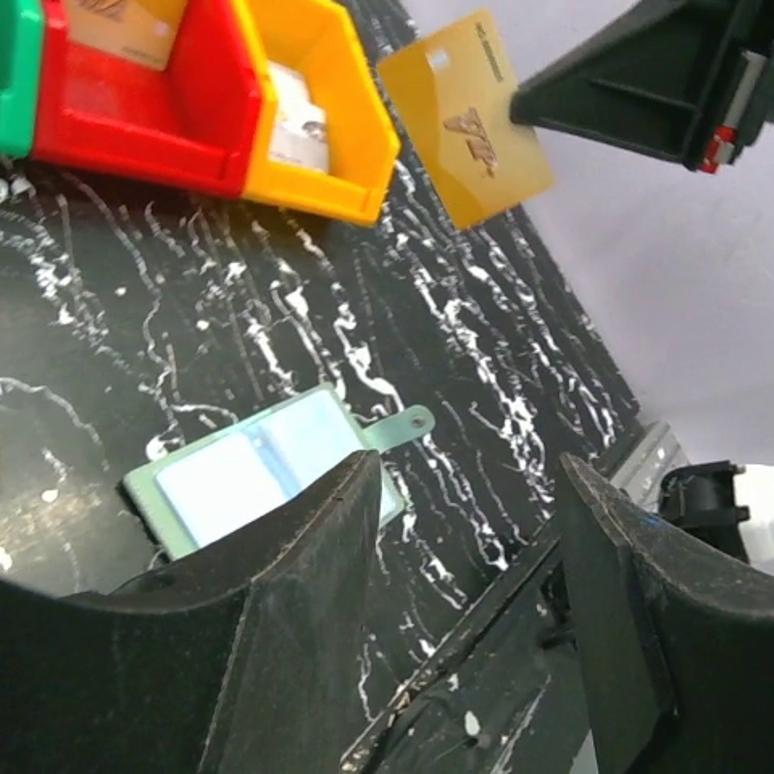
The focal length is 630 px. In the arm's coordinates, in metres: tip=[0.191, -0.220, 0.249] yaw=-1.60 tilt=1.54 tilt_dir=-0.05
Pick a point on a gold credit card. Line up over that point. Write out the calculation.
Gold credit card: at (450, 84)
Going straight down, the gripper lands at: (95, 655)
Offset right in the picture ≈ -0.003 m
Offset up in the picture ≈ 0.198 m
Picture right, in the arm's axes = (cos(yaw), sin(yaw)) = (cos(-1.60), sin(-1.60)) = (-0.029, -1.000)
Picture up, in the arm's axes = (-sin(yaw), cos(yaw)) = (1.000, -0.029)
Move = offset right · picture right + offset up · picture up = -0.003 · (-0.029, -1.000) + 0.198 · (1.000, -0.029) = (0.198, -0.003) m
New position = tip + move = (0.191, -0.220) + (0.198, -0.003) = (0.389, -0.223) m
Length of the move = √(0.198² + (-0.003)²) = 0.198 m
Lined up before the move (within 0.02 m)? 0.198 ≥ 0.02, so no
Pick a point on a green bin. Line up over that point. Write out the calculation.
Green bin: at (7, 28)
Going straight down, the gripper lands at: (95, 655)
Offset right in the picture ≈ -0.157 m
Offset up in the picture ≈ 0.251 m
Picture right, in the arm's axes = (cos(yaw), sin(yaw)) = (cos(-1.60), sin(-1.60)) = (-0.029, -1.000)
Picture up, in the arm's axes = (-sin(yaw), cos(yaw)) = (1.000, -0.029)
Move = offset right · picture right + offset up · picture up = -0.157 · (-0.029, -1.000) + 0.251 · (1.000, -0.029) = (0.256, 0.150) m
New position = tip + move = (0.191, -0.220) + (0.256, 0.150) = (0.447, -0.070) m
Length of the move = √(0.256² + 0.150²) = 0.297 m
Lined up before the move (within 0.02 m)? 0.297 ≥ 0.02, so no
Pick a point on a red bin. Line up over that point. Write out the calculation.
Red bin: at (200, 112)
Going straight down, the gripper lands at: (95, 655)
Offset right in the picture ≈ -0.066 m (as if seen from straight overhead; perspective puts the point's pixel right of the landing spot)
Offset up in the picture ≈ 0.331 m
Picture right, in the arm's axes = (cos(yaw), sin(yaw)) = (cos(-1.60), sin(-1.60)) = (-0.029, -1.000)
Picture up, in the arm's axes = (-sin(yaw), cos(yaw)) = (1.000, -0.029)
Move = offset right · picture right + offset up · picture up = -0.066 · (-0.029, -1.000) + 0.331 · (1.000, -0.029) = (0.333, 0.056) m
New position = tip + move = (0.191, -0.220) + (0.333, 0.056) = (0.524, -0.164) m
Length of the move = √(0.333² + 0.056²) = 0.338 m
Lined up before the move (within 0.02 m)? 0.338 ≥ 0.02, so no
